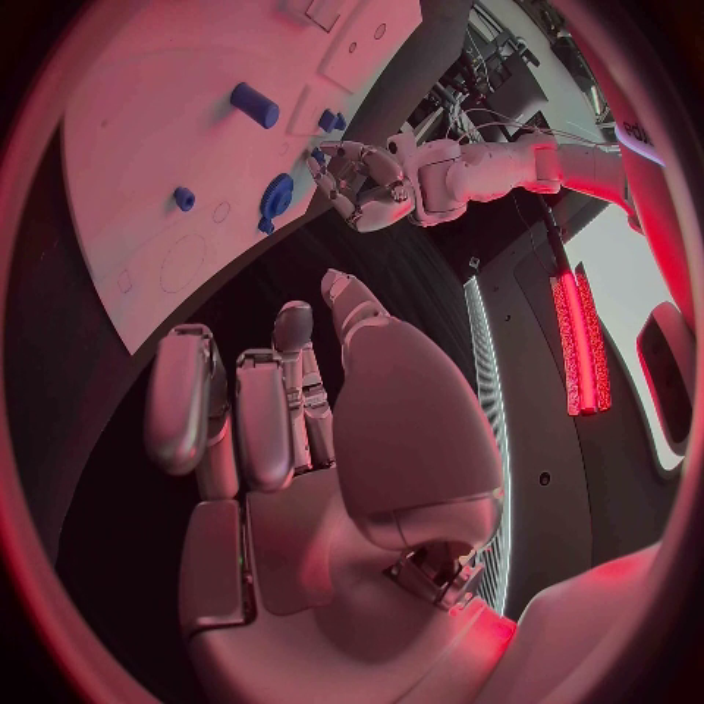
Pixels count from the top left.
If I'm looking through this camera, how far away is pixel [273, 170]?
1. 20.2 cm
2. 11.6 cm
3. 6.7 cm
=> 1
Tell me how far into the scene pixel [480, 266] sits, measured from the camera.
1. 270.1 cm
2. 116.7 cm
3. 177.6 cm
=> 1
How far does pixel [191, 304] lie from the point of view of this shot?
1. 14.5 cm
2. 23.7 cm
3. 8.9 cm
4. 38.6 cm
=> 2
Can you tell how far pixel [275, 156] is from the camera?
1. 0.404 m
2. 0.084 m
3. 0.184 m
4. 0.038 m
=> 3
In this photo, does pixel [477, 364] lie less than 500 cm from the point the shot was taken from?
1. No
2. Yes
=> 2
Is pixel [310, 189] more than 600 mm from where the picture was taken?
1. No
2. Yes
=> 1
